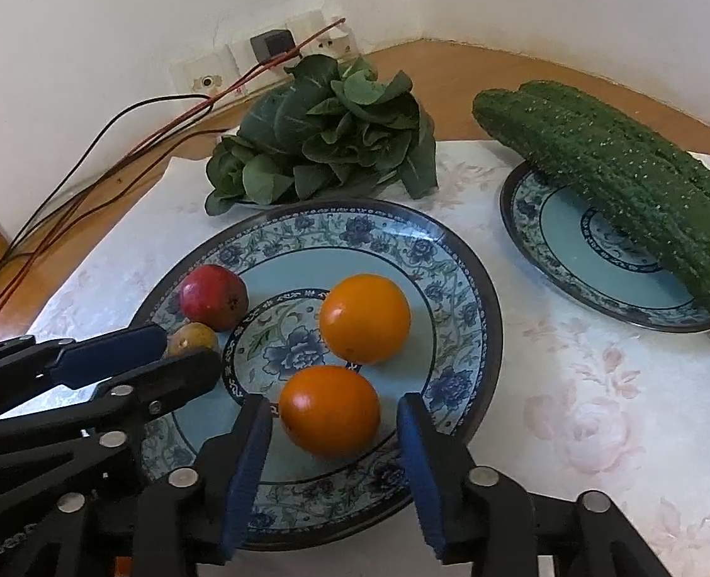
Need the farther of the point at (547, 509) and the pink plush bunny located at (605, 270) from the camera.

No pink plush bunny in view.

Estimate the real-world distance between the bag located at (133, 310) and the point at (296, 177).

Not in this picture.

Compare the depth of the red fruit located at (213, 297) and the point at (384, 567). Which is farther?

The red fruit located at (213, 297).

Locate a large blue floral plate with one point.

(468, 272)

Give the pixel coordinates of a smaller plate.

(556, 241)

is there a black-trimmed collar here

No.

